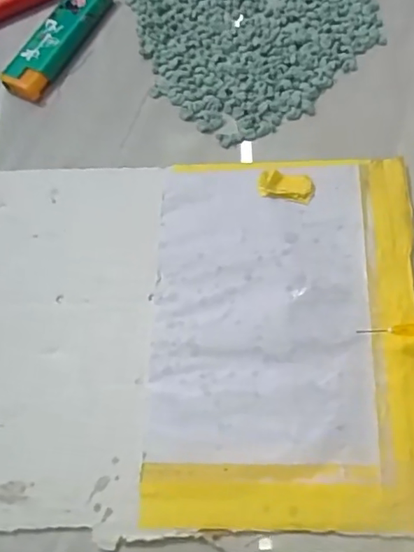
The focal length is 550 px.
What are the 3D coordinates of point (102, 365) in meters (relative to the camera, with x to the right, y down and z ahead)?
(-0.042, 0.036, 0.224)

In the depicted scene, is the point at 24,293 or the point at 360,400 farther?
the point at 24,293

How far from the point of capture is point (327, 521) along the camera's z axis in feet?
0.632

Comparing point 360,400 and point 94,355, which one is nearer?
point 360,400

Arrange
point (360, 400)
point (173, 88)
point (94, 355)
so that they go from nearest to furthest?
point (360, 400) → point (94, 355) → point (173, 88)

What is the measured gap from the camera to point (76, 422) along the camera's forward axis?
8.54 inches

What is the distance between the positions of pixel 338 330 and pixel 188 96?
0.140 meters

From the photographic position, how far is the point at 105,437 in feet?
0.700

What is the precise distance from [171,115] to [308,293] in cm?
11.8

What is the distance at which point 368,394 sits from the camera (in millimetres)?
206

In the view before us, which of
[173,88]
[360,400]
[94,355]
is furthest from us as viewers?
[173,88]

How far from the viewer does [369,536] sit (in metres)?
0.190

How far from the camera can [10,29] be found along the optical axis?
310 millimetres

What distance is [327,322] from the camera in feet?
0.713

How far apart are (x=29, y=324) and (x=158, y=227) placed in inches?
2.66

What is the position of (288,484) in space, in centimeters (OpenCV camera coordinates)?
(3.0, 7.5, 19.8)

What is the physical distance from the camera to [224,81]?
273 millimetres

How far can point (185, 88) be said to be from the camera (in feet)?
0.898

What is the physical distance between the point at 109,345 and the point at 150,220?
58mm

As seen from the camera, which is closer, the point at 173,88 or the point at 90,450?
the point at 90,450

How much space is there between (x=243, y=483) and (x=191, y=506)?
20 millimetres

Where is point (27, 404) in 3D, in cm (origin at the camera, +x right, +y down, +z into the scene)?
(-7.0, 5.0, 22.3)

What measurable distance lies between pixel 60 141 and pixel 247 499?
18.9cm
